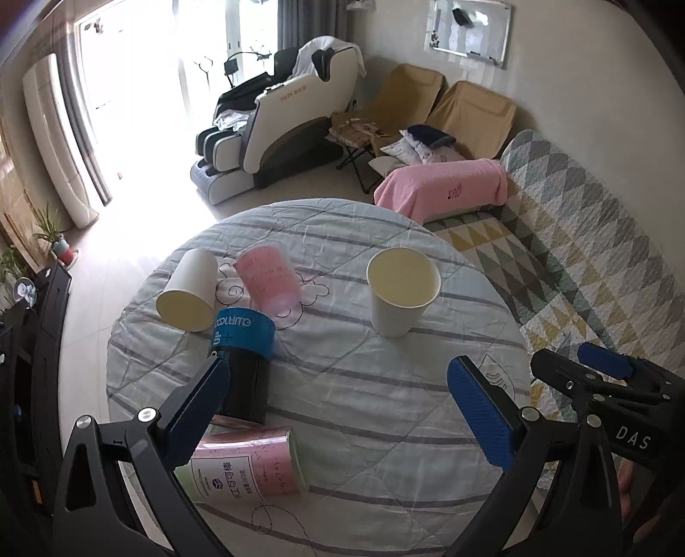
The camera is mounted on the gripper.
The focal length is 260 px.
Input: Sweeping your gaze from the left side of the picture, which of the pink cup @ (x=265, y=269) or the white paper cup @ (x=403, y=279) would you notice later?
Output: the white paper cup
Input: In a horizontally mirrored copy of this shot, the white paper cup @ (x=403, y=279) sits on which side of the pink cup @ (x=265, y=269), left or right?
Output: left
